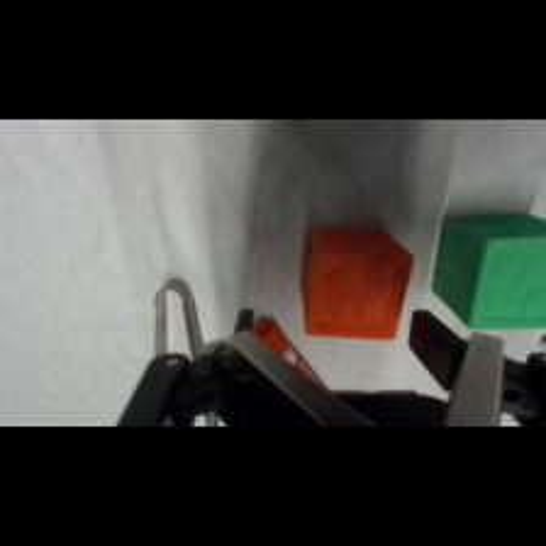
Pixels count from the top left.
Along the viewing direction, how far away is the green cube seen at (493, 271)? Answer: About 0.166 metres.
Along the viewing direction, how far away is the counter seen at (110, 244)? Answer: About 0.222 metres.
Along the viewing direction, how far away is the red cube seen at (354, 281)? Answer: About 0.169 metres.
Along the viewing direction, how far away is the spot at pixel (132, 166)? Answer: About 0.199 metres.
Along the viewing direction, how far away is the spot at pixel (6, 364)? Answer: About 0.270 metres.
